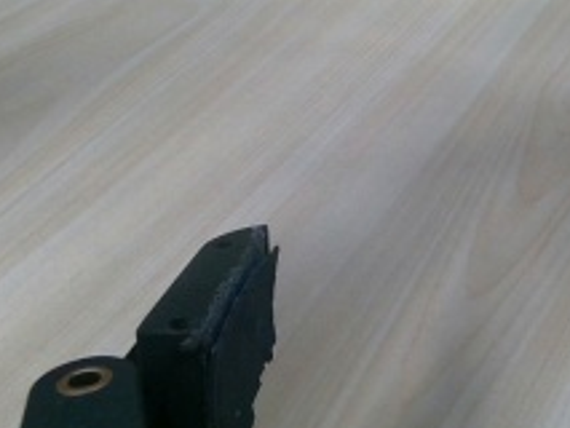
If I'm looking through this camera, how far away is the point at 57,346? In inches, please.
approximately 6.8 in
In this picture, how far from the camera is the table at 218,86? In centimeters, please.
approximately 23.2 cm
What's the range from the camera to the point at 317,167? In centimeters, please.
approximately 20.4 cm
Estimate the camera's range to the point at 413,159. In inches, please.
approximately 8.0 in
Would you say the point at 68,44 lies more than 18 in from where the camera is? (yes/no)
no
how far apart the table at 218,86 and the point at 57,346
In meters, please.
approximately 0.111 m
